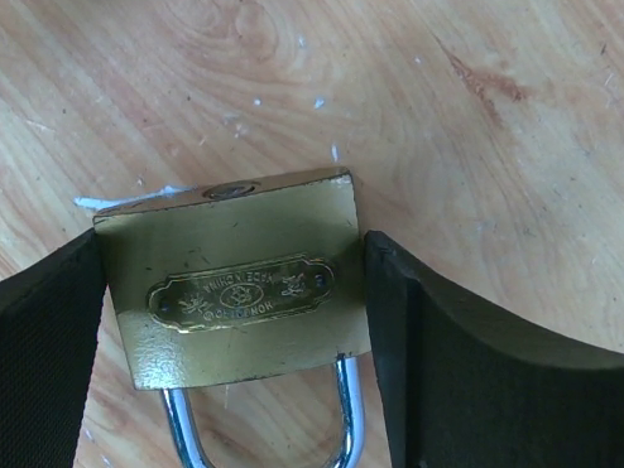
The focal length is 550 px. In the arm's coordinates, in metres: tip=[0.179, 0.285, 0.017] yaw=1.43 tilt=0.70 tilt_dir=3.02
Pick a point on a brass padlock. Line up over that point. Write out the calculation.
Brass padlock: pixel (241, 279)
Where the gripper would land: (238, 245)
Error right in the image ≈ 0.002 m
Error up in the image ≈ -0.006 m
Image right, in the arm's axes = (cos(yaw), sin(yaw)) = (cos(1.43), sin(1.43)) = (0.140, 0.990)
Image up, in the arm's axes = (-sin(yaw), cos(yaw)) = (-0.990, 0.140)
Move = error right * image right + error up * image up = 0.002 * (0.140, 0.990) + (-0.006) * (-0.990, 0.140) = (0.006, 0.001) m
New position = tip + move = (0.179, 0.285) + (0.006, 0.001) = (0.185, 0.286) m
Length of the move = sqrt(0.006^2 + 0.001^2) = 0.006 m
Lined up already (within 0.02 m)? 0.006 < 0.02, so yes
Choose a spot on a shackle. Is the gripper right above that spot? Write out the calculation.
Shackle: pixel (180, 444)
Where the gripper would land: (238, 245)
Error right in the image ≈ -0.017 m
Error up in the image ≈ -0.061 m
Image right, in the arm's axes = (cos(yaw), sin(yaw)) = (cos(1.43), sin(1.43)) = (0.140, 0.990)
Image up, in the arm's axes = (-sin(yaw), cos(yaw)) = (-0.990, 0.140)
Move = error right * image right + error up * image up = -0.017 * (0.140, 0.990) + (-0.061) * (-0.990, 0.140) = (0.058, -0.025) m
New position = tip + move = (0.179, 0.285) + (0.058, -0.025) = (0.237, 0.260) m
Length of the move = sqrt(0.058^2 + (-0.025)^2) = 0.063 m
Lined up (within 0.02 m)? 0.063 >= 0.02, so no
